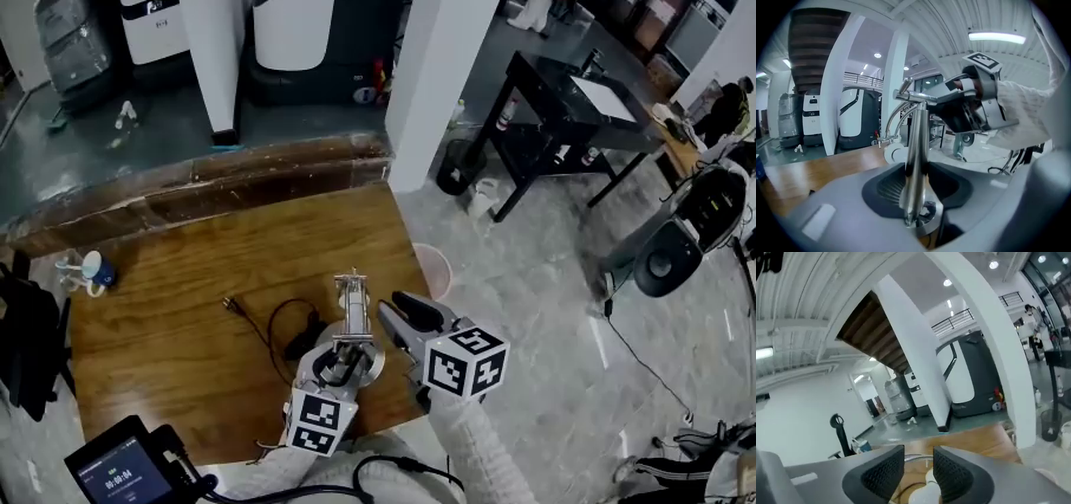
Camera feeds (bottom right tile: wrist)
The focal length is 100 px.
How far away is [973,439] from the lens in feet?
1.06

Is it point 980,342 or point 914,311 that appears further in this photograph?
point 914,311

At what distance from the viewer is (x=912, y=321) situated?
178.1 centimetres

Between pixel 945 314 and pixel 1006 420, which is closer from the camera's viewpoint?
pixel 1006 420

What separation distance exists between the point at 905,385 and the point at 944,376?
1161 millimetres

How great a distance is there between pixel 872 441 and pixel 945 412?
169.8 centimetres

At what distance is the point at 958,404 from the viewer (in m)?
1.24

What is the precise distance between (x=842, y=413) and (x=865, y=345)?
1.92 m

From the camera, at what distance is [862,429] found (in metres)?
2.72

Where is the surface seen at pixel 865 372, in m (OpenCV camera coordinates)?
(-1.817, -0.224, 3.738)

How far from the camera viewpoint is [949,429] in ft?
3.71

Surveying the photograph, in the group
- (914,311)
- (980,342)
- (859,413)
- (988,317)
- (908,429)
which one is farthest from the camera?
(859,413)

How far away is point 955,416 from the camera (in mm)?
1332

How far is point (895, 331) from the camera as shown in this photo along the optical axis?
3.930 ft

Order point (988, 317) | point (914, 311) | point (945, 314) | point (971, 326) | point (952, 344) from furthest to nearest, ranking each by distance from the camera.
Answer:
point (945, 314) → point (971, 326) → point (914, 311) → point (952, 344) → point (988, 317)

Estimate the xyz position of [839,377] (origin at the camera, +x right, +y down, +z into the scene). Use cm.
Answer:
(-227.6, -9.2, 286.2)

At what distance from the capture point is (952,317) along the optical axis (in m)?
5.24

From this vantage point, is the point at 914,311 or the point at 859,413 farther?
the point at 859,413

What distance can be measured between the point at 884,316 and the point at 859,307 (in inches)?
19.58

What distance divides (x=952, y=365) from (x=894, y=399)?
1602 millimetres

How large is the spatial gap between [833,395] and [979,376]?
132.10 inches

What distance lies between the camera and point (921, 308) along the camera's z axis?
4990 mm

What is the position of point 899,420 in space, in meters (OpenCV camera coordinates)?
(-0.338, 1.023, 2.345)
